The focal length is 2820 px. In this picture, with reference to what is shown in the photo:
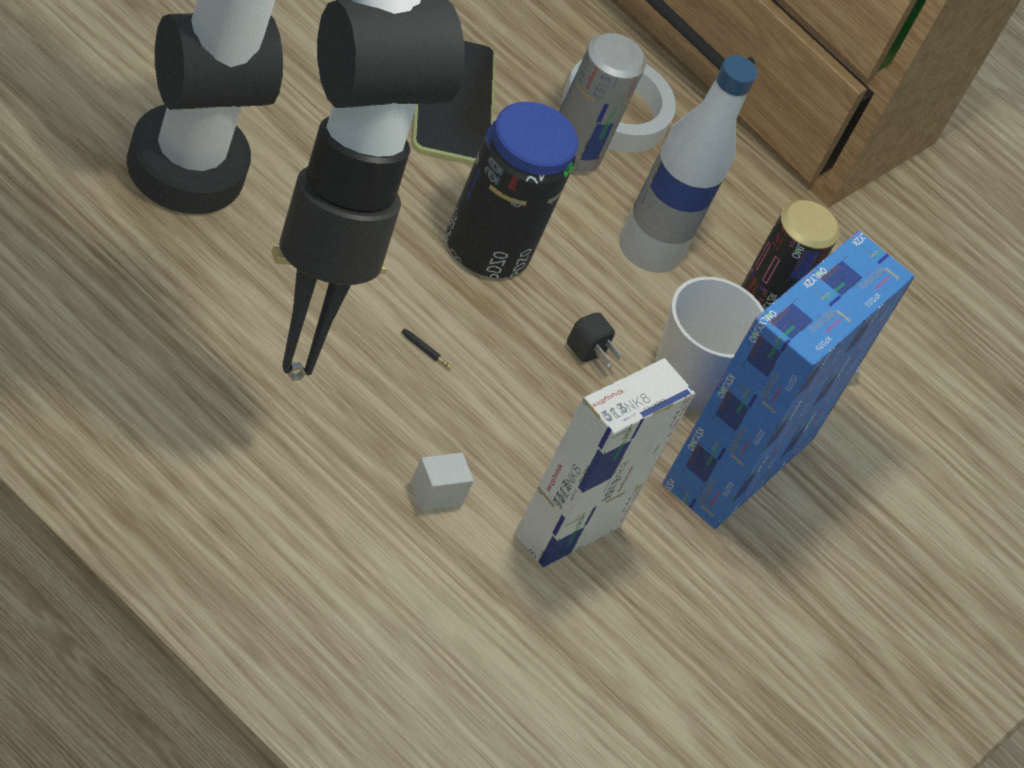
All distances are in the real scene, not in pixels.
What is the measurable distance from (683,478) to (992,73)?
6.599ft

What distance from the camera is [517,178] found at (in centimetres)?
232.5

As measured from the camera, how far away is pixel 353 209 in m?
2.07

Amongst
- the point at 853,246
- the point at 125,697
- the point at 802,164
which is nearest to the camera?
the point at 853,246

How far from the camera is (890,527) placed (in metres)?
2.38

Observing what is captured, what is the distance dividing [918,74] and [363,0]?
67.3 cm

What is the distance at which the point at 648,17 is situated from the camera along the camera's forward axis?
2.65 m

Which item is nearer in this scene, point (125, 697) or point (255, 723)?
point (255, 723)

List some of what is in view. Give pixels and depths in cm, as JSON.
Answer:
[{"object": "plug", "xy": [425, 347], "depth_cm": 234.9}, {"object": "cup", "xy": [706, 332], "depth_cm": 241.4}]

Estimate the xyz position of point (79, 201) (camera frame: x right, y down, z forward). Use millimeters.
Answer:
(-360, -152, 2346)

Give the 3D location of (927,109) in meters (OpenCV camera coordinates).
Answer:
(0.383, -0.253, 2.598)

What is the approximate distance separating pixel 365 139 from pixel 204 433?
32.0cm

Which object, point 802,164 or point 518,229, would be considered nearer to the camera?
point 518,229

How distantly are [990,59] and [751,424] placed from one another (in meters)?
2.09

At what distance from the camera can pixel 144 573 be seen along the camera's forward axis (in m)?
2.14

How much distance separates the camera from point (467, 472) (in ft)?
7.36

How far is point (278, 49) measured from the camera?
7.474 feet

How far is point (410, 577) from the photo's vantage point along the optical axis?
220.9cm
